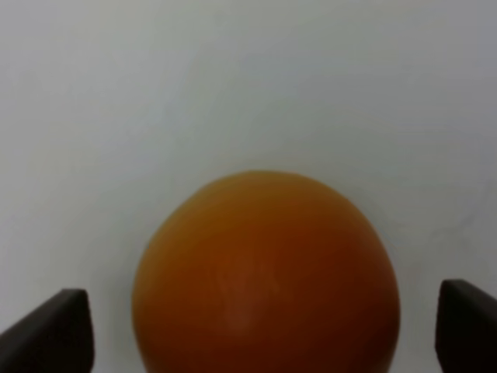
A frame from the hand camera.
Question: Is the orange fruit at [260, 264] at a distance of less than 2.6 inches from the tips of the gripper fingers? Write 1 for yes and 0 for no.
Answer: 1

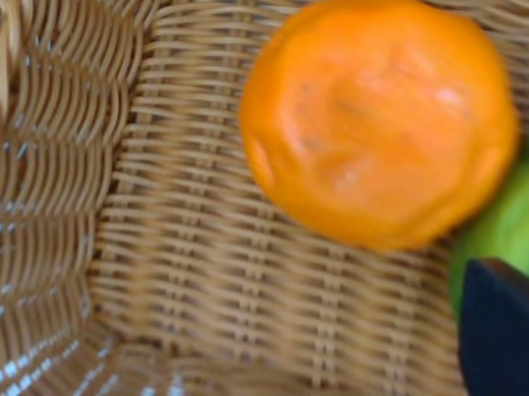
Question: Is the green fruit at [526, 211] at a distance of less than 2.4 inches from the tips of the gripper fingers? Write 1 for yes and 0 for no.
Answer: 0

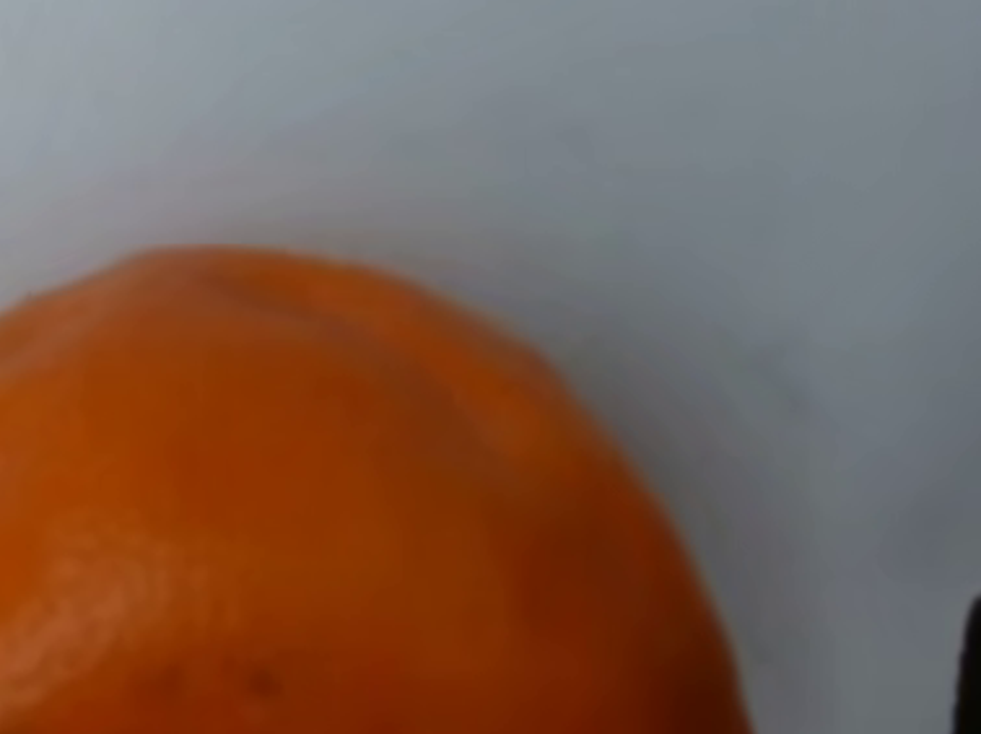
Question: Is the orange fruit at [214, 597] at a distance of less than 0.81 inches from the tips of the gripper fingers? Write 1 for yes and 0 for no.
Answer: 0

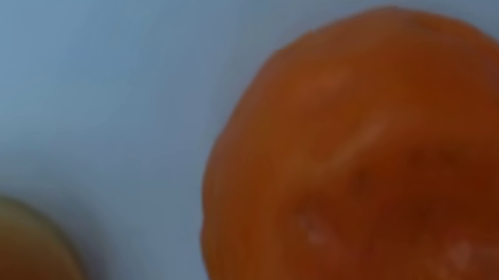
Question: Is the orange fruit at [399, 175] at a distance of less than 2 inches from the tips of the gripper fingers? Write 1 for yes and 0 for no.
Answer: 1

